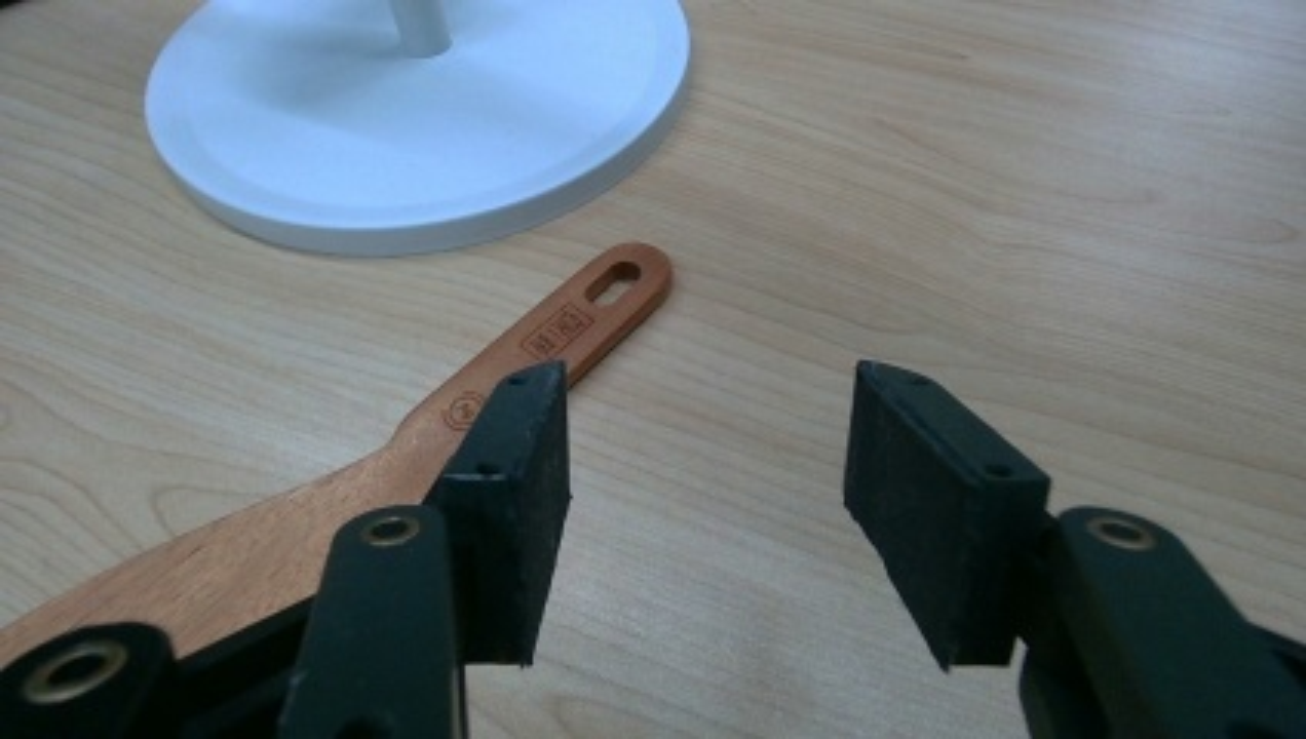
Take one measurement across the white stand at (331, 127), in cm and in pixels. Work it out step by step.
True size ≈ 18.5 cm
Edges: (149, 127), (666, 127)
Size in the image = 666 − 149 = 517 px
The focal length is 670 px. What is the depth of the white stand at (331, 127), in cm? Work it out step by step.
Depth = focal length × true size / size in the image = 670 × 18.5 / 517 = 24.0 cm
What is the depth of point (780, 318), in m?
0.20
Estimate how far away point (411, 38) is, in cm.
25.6
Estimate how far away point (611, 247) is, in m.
0.22
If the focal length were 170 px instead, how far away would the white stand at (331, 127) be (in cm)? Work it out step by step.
Depth = focal length × true size / size in the image = 170 × 18.5 / 517 = 6.1 cm
